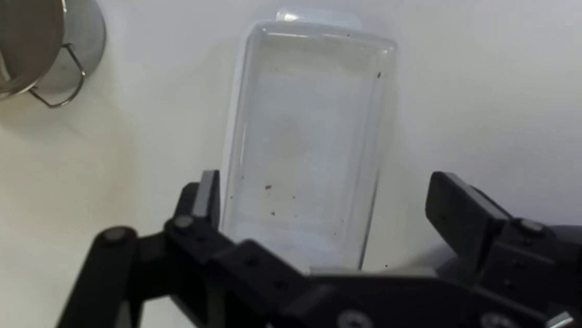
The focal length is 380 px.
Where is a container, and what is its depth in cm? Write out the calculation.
Location: (315, 66)
Edge pixels: (228, 127), (380, 151)
Size in pixels = √((380 - 228)² + (151 - 127)²) = 154 px
Actual size ≈ 10.9 cm
Depth = focal length · actual size / size in pixels = 380 · 10.9 / 154 = 26.9 cm
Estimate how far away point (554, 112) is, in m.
0.26
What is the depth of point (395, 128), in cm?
26.8
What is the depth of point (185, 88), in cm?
27.4
